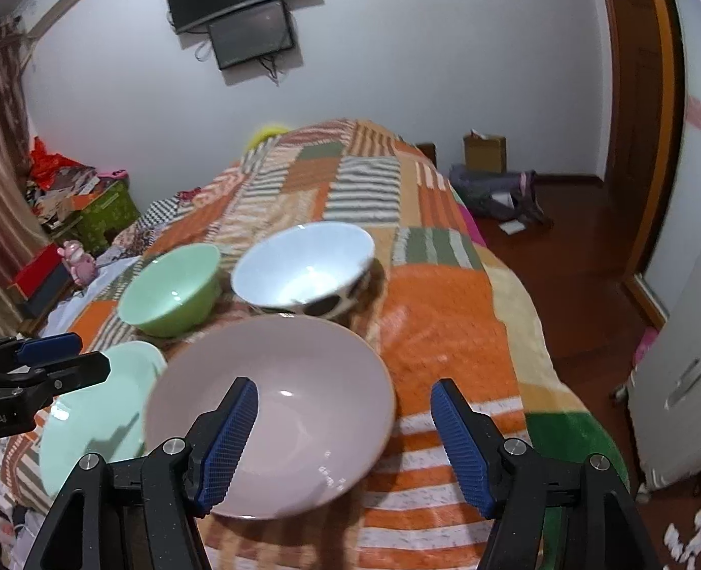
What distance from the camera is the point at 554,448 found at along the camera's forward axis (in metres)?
0.14

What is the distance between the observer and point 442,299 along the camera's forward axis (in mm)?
253

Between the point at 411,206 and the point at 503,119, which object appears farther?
the point at 503,119

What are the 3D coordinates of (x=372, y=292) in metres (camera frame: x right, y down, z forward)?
(0.021, 0.007, 0.293)

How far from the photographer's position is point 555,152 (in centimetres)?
156.5

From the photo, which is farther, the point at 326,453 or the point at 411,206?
the point at 411,206

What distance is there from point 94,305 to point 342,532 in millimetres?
557

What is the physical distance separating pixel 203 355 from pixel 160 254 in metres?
0.38

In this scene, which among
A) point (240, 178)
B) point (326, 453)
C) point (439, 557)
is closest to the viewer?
point (439, 557)

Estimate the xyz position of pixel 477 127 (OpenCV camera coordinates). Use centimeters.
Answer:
(71.0, -89.6, 150.3)

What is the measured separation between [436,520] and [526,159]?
2038mm

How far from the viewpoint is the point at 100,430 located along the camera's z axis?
206 mm

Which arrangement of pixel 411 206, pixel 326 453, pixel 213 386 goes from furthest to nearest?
pixel 411 206 > pixel 213 386 > pixel 326 453

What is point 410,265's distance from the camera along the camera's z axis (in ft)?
1.02

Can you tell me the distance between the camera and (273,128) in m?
1.48

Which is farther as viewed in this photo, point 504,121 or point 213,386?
point 504,121

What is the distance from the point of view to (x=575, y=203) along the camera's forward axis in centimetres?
153.5

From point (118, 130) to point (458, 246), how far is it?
2013mm

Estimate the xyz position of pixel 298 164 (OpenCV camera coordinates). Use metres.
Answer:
(-0.114, -0.269, 0.654)

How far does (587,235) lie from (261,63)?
1880 mm

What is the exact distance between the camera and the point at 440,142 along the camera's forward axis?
1573 millimetres

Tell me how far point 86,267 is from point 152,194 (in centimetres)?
91.7

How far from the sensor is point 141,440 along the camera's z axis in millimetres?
189
